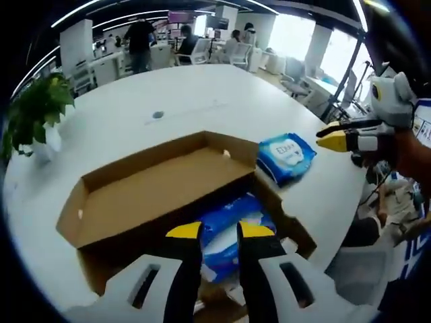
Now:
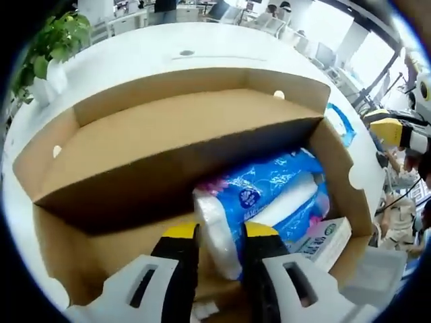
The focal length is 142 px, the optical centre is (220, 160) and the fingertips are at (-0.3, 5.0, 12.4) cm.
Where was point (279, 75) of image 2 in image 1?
[225, 138]
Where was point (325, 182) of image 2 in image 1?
[268, 213]
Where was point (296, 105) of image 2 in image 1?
[238, 163]
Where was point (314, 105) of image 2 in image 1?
[248, 163]
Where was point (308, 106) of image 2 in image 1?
[245, 164]
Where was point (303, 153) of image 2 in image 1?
[248, 196]
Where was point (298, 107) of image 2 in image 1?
[239, 165]
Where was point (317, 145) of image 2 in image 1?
[256, 189]
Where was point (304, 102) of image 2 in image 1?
[243, 160]
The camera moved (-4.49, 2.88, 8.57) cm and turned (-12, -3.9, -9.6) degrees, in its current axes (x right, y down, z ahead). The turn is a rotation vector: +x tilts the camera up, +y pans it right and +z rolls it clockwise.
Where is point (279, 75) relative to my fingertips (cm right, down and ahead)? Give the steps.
In image 1: (225, 138)
Lens distortion: too large to triangulate
Depth by eye ≈ 16.3 cm
Right of the camera ≈ 8.4 cm
Down from the camera ≈ -12.1 cm
From the fingertips = (right, down, depth) - fingertips = (8.4, -12.1, 16.3) - (-0.3, 5.0, 12.4) = (8.7, -17.1, 3.9) cm
Between the fingers? no
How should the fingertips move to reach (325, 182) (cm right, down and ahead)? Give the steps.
In image 1: (268, 213)
Lens distortion: too large to triangulate
Depth by eye ≈ 13.1 cm
Right of the camera ≈ 12.2 cm
Down from the camera ≈ 2.5 cm
From the fingertips = (right, down, depth) - fingertips = (12.2, 2.5, 13.1) - (-0.3, 5.0, 12.4) = (12.5, -2.5, 0.7) cm
Between the fingers? no
